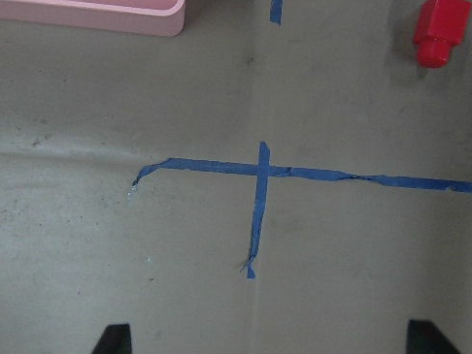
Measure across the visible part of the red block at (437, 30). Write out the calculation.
True size ≈ 4.0 cm
Opposite edges: (416, 25), (462, 37)
Apparent size = √((462 - 416)² + (37 - 25)²) = 48 px
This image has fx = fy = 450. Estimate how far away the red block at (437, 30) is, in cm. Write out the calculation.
Depth = focal length · true size / apparent size = 450 · 4.0 / 48 = 37.5 cm
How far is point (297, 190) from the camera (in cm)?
42.1
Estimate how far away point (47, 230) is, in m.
0.414
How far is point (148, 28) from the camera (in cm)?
36.9
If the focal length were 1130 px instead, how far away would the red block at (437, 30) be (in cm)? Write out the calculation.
Depth = focal length · true size / apparent size = 1130 · 4.0 / 48 = 94.2 cm
